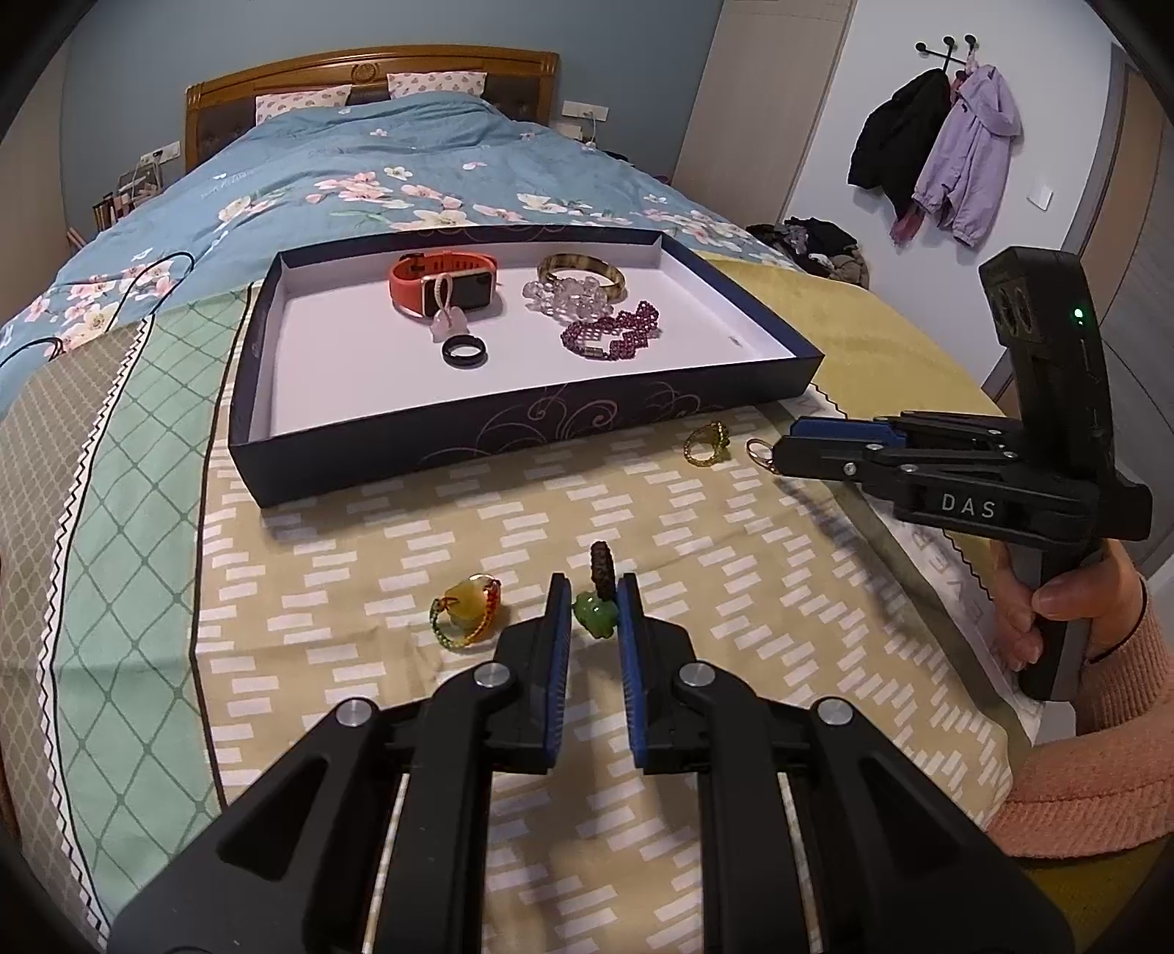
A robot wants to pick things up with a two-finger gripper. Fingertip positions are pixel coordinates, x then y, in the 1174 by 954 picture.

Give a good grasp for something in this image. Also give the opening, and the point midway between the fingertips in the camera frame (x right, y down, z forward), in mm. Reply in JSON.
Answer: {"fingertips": [[392, 556], [559, 660]], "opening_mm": 63, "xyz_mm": [-37, 41, 131]}

